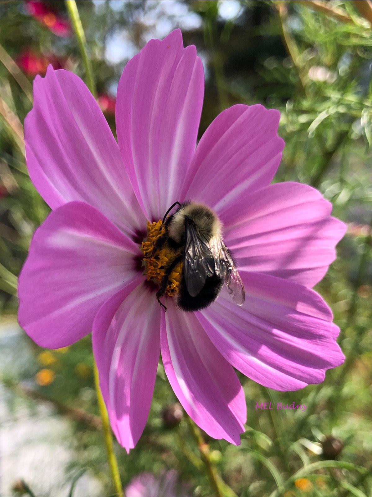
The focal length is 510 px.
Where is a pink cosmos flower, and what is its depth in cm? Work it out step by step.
Location: (114, 230)
Edges: (66, 71), (239, 441)
Apparent span = sqrt((239 - 66)^2 + (441 - 71)^2) = 408 px
Real span: about 6.6 cm
Distance = focal length * real span / apparent span = 510 * 6.6 / 408 = 8.2 cm
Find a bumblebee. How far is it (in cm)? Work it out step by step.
Location: (198, 257)
Edges: (182, 203), (211, 303)
Apparent span = sqrt((211 - 182)^2 + (303 - 203)^2) = 104 px
Real span: about 1.7 cm
Distance = focal length * real span / apparent span = 510 * 1.7 / 104 = 8.3 cm
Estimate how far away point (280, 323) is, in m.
0.089
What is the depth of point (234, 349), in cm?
8.6
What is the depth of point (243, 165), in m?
0.092
